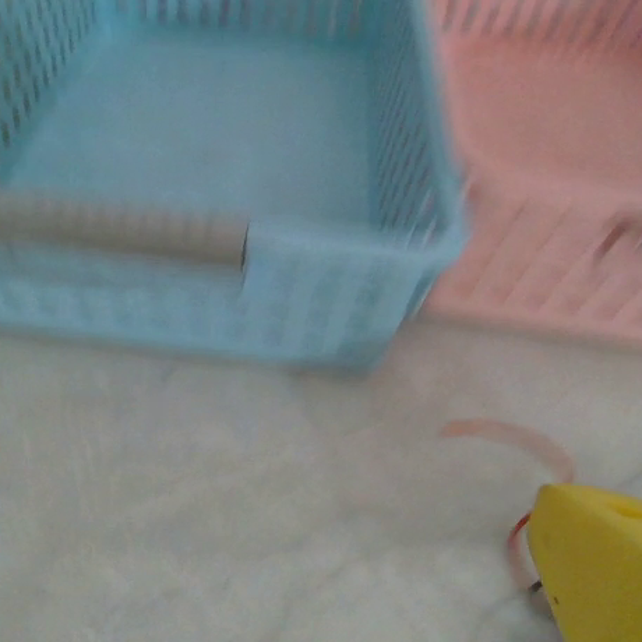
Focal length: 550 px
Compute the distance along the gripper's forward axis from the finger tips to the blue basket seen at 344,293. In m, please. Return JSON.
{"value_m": 0.096}
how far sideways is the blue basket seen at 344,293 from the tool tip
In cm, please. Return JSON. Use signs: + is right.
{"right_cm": 3.0}
